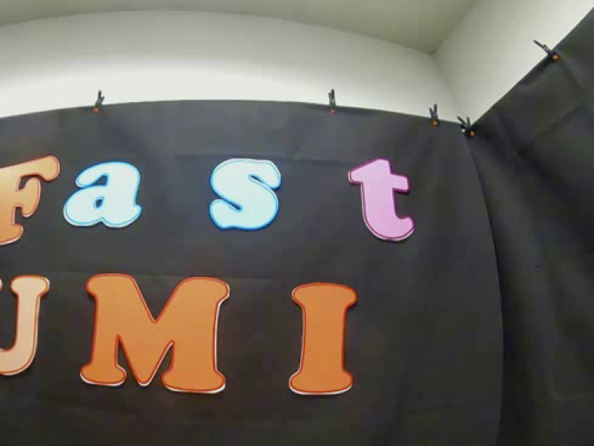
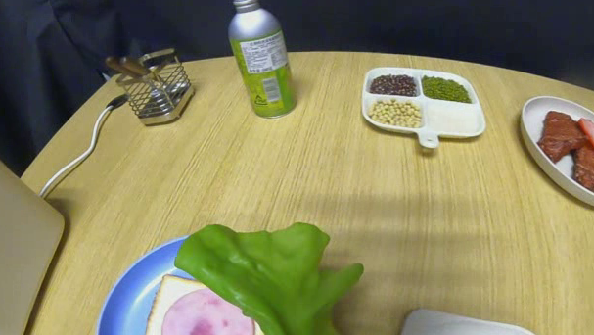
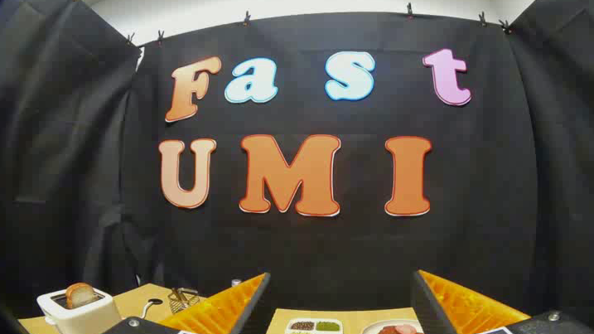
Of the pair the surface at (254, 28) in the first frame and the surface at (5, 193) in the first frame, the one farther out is the surface at (254, 28) in the first frame.
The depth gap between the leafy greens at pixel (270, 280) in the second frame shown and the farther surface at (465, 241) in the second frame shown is 0.1 m.
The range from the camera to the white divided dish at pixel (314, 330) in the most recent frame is 0.6 m.
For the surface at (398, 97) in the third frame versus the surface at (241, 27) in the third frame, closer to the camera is the surface at (398, 97) in the third frame.
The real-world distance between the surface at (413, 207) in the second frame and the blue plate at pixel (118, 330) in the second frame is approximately 0.3 m.
